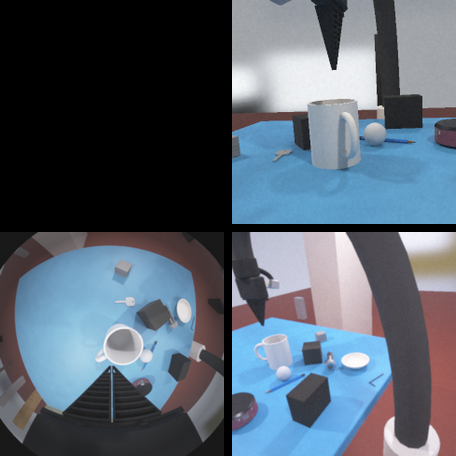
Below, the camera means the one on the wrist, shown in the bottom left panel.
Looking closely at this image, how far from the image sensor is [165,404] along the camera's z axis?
54.11 inches

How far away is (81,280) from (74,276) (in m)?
0.03

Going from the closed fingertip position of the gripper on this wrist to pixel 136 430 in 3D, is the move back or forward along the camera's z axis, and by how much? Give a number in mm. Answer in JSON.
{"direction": "back", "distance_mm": 86}

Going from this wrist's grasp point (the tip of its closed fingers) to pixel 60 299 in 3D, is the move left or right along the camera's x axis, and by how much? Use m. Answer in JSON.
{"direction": "left", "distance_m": 0.158}

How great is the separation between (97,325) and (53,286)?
207mm

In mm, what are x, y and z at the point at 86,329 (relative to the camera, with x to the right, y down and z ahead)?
(-72, -42, 226)

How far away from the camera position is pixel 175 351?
253 mm

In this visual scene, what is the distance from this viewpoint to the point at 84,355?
0.25 m

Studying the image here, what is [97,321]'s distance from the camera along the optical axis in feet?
0.72

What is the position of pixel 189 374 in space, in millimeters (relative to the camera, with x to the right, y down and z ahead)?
(1577, 619, 1108)

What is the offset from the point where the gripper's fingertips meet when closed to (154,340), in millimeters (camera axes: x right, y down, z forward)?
(133, -42, 130)

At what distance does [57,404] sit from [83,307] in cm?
57.4

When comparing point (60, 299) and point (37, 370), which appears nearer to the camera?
point (60, 299)

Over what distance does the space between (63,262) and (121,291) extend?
0.779 ft

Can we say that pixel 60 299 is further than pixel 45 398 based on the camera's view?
No

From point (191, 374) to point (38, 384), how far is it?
230.8 centimetres

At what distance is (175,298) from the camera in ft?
0.64

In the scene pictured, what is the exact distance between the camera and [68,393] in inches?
12.13

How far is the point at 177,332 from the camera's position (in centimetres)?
23.1

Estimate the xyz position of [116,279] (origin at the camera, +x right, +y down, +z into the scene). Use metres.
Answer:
(0.014, -0.179, 0.185)

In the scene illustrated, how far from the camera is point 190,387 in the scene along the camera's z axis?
1272 mm

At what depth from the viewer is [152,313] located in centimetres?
16.2

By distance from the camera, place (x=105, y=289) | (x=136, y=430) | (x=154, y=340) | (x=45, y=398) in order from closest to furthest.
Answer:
(x=136, y=430)
(x=105, y=289)
(x=154, y=340)
(x=45, y=398)

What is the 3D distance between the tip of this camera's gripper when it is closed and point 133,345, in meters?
0.11

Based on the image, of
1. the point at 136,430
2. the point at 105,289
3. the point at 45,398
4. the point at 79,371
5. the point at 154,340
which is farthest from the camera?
the point at 45,398

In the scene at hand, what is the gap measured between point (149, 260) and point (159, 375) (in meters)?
0.43

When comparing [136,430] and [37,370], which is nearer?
[136,430]
